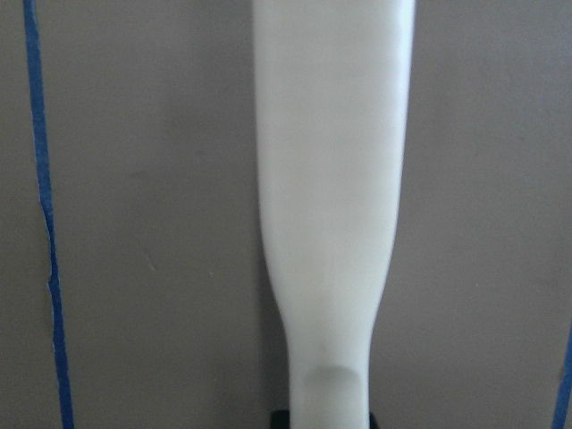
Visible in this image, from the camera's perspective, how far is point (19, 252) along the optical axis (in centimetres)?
31.7

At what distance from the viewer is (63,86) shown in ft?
0.955

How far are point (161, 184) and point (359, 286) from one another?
186 mm

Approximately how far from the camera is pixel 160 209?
308mm

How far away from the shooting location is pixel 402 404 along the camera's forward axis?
1.098 feet

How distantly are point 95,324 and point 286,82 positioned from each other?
10.20 inches

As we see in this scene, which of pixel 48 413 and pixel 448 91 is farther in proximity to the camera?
pixel 48 413

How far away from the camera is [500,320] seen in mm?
318

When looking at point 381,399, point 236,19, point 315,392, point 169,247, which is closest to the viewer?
point 315,392

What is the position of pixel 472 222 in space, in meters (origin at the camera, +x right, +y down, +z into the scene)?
(0.136, 0.007, 0.304)

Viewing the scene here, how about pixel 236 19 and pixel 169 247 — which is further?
pixel 169 247

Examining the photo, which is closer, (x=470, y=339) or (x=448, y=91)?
(x=448, y=91)

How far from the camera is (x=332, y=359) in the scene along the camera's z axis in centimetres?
17.6

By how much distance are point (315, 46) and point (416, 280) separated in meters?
0.205

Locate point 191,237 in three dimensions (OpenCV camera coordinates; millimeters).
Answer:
(-72, 18, 312)

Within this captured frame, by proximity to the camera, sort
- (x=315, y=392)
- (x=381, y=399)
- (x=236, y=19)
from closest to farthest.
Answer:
(x=315, y=392) → (x=236, y=19) → (x=381, y=399)

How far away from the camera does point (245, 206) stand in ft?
1.002

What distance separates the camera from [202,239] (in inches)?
12.28

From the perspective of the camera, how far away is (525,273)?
12.22 inches

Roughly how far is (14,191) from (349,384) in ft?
0.916

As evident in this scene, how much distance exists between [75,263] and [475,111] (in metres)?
0.315

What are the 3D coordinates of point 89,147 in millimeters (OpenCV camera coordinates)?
(-143, -48, 300)

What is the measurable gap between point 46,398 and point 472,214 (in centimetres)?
37.2
